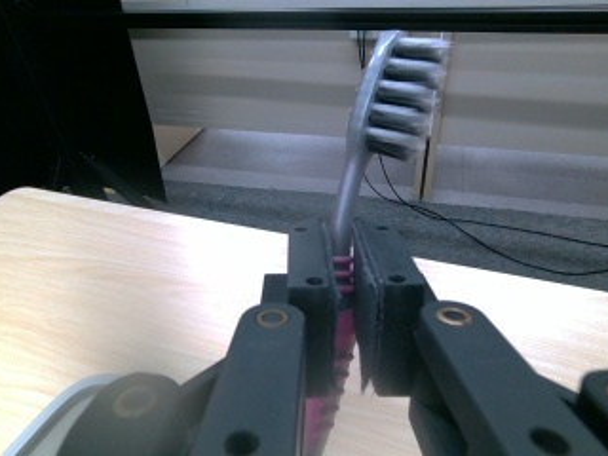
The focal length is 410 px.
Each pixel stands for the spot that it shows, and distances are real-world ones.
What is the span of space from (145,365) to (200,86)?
1467 millimetres

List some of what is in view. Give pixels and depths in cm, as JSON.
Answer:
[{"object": "toothbrush", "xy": [384, 114], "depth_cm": 9.9}]

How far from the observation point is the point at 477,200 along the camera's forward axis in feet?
5.110

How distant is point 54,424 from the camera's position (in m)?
0.191

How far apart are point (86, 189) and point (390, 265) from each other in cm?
165.0

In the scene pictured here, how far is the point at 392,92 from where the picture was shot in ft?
0.327

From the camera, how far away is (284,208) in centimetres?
167.6

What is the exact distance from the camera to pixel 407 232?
58.78 inches

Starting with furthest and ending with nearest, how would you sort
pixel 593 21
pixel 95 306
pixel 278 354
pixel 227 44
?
1. pixel 227 44
2. pixel 593 21
3. pixel 95 306
4. pixel 278 354

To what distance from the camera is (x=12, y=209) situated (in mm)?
543

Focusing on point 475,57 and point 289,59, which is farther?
point 289,59

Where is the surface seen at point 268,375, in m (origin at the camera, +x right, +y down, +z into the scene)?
(-0.005, 0.020, 0.057)

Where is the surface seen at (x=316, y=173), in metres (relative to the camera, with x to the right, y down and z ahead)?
(0.054, -0.238, 1.816)

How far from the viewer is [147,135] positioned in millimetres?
1449

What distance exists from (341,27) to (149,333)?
2.655 ft

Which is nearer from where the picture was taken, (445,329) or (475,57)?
(445,329)

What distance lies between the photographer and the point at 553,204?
4.918ft

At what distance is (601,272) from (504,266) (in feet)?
0.913
